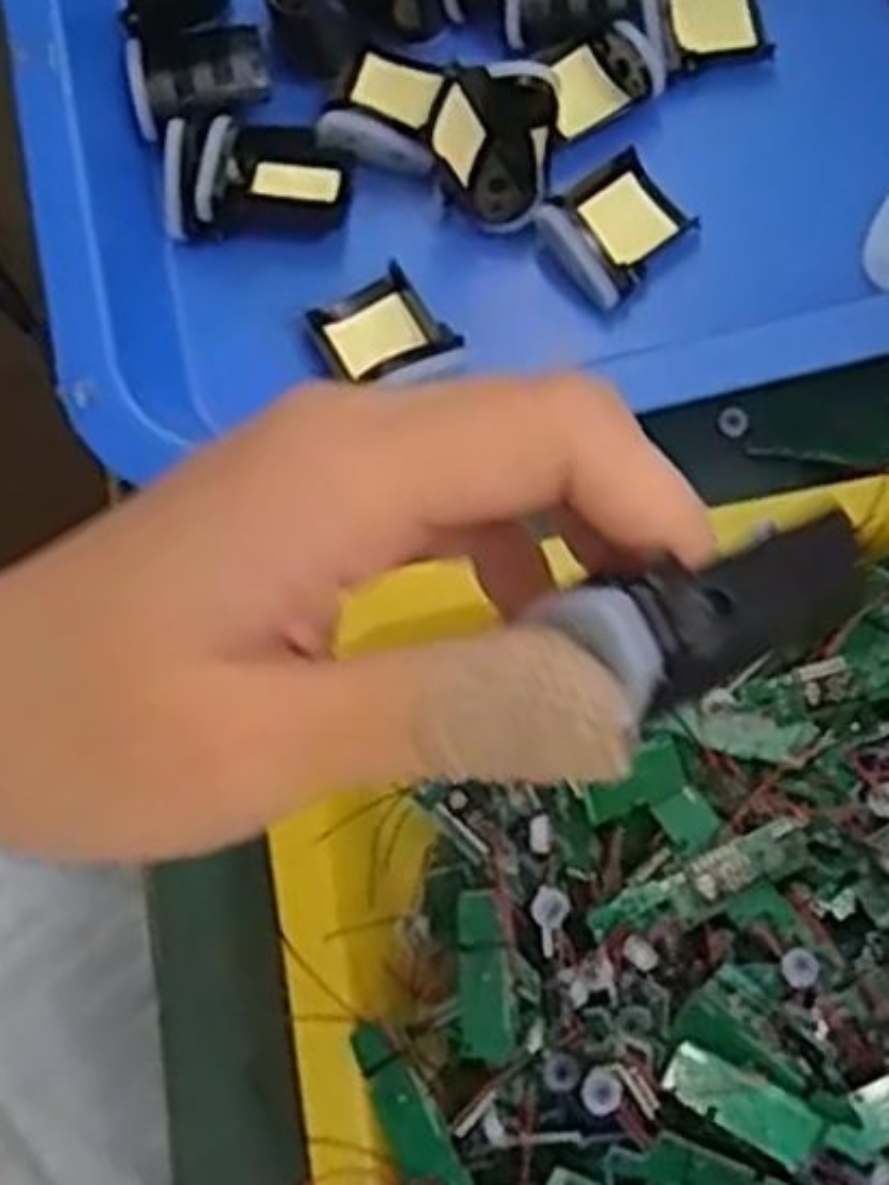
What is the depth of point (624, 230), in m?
0.409
